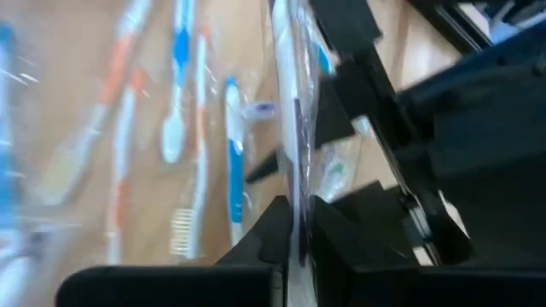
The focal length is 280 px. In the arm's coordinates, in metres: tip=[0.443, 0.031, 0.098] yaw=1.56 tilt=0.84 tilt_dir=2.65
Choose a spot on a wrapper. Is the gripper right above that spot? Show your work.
Wrapper: at (296, 200)
Spot straight below the gripper: (223, 230)
Offset right in the image ≈ -0.009 m (measured in the arm's xy plane; from this camera angle, the point appears right of the landing spot)
Offset up in the image ≈ -0.001 m
Image right, in the arm's axes = (cos(yaw), sin(yaw)) = (cos(1.56), sin(1.56)) = (0.011, 1.000)
Image up, in the arm's axes = (-sin(yaw), cos(yaw)) = (-1.000, 0.011)
Move = offset right × image right + offset up × image up = -0.009 × (0.011, 1.000) + (-0.001) × (-1.000, 0.011) = (0.001, -0.009) m
Goal = tip + move = (0.443, 0.031) + (0.001, -0.009) = (0.444, 0.022) m
Distance to move = √(0.001² + (-0.009)²) = 0.009 m
Lined up (within 0.02 m)? 0.009 < 0.02, so yes
